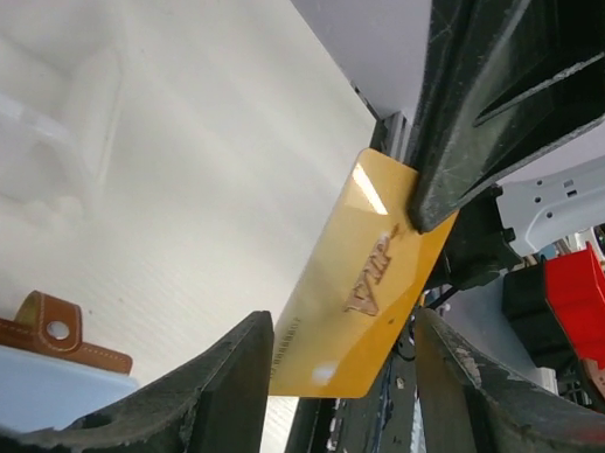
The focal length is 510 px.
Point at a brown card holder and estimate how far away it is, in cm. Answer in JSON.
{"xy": [42, 332], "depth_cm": 22.1}
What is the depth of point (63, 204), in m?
0.295
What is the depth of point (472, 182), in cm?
16.9
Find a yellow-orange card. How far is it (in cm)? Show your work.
Location: (355, 295)
Opposite edges: (305, 396), (415, 173)
Span in pixels = √((415 − 305)² + (396 − 173)²) = 249 px
Physical span ≈ 8.3 cm
Depth = focal length × physical span ÷ span in pixels = 510 × 8.3 ÷ 249 = 17.0 cm
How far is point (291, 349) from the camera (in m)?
0.159
